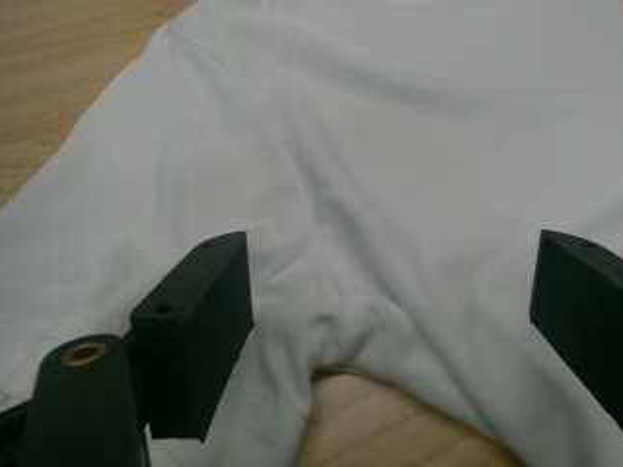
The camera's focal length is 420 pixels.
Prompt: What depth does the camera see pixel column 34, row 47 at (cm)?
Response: It's about 17.4cm away.

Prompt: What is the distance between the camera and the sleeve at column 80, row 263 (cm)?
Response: That's 12.9cm.

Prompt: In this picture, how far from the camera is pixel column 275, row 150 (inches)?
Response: Looks like 5.7in.

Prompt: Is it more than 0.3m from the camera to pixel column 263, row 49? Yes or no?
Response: no

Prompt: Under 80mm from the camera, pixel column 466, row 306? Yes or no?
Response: no

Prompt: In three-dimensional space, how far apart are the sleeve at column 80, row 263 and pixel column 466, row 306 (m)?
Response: Approximately 0.112m.

